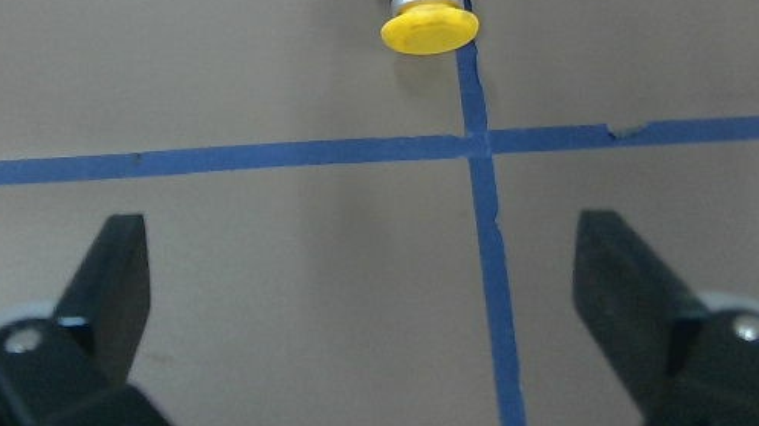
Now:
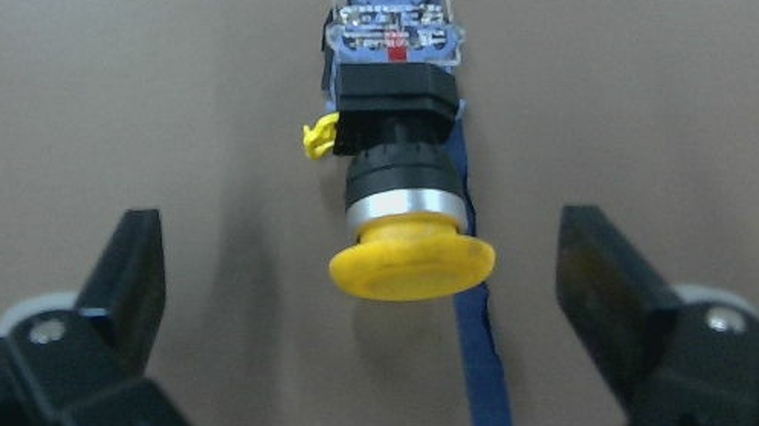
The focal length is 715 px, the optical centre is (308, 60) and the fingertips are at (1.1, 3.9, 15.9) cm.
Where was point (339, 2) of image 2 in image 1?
out of view
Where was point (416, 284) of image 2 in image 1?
[432, 41]
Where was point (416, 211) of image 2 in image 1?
out of view
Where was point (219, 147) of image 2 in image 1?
out of view
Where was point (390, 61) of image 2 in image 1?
out of view
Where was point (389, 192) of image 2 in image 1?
out of view
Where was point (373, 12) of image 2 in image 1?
out of view
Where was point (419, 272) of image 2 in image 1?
[433, 31]
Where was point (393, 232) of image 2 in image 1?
[418, 8]
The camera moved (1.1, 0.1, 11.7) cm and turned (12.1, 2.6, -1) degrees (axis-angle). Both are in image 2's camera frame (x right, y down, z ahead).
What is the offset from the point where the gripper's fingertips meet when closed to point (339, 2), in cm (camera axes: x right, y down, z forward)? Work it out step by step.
Same point in image 1: out of view, so can't triangulate
Depth by eye ≈ 19.5 cm
Right of the camera = (x − centre x) × depth / focal length = (339 − 308) × 19.5 / 715 = 0.8 cm
Down from the camera = (y − centre y) × depth / focal length = (2 − 60) × 19.5 / 715 = -1.6 cm
From the fingertips = (right, down, depth) − fingertips = (0.8, -1.6, 19.5) − (1.1, 3.9, 15.9) = (-0.3, -5.5, 3.6) cm
Between the fingers? no
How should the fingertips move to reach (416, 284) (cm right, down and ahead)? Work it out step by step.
Same point in image 1: (432, 41)
Lens distortion: small
Without the rotation = (432, 41) rotated by (-12.1, -2.6, 1) degrees = (400, 195)
Parallax in y = 195 − 284 = -89 px
Pixels from centre = 195 − 60 = 135 px
Depth = (focal length × move down − pixels from centre × move ahead) / parallax = (715 × 0.1 − 135 × 11.7) / (-89) = (71.5 − 1579.5) / (-89) = -1508 / (-89) = 16.9 cm
Right of the camera = (x − centre x) × depth / focal length = (416 − 308) × 16.9 / 715 = 2.6 cm
Down from the camera = (y − centre y) × depth / focal length = (284 − 60) × 16.9 / 715 = 5.3 cm
From the fingertips = (right, down, depth) − fingertips = (2.6, 5.3, 16.9) − (1.1, 3.9, 15.9) = (1.5, 1.4, 1.0) cm
Between the fingers? maybe
